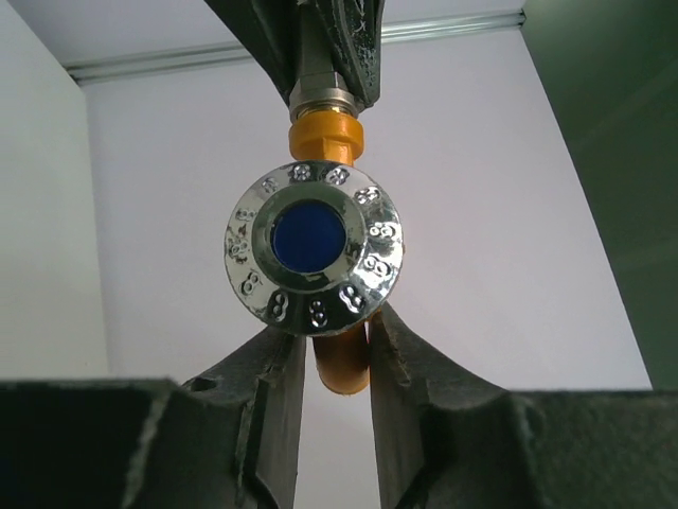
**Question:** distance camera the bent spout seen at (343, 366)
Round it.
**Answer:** 5 in

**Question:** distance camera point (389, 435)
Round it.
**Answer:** 3 in

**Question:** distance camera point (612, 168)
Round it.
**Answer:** 57 in

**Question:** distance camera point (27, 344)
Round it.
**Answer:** 19 in

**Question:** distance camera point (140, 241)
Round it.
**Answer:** 29 in

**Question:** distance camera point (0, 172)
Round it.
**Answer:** 20 in

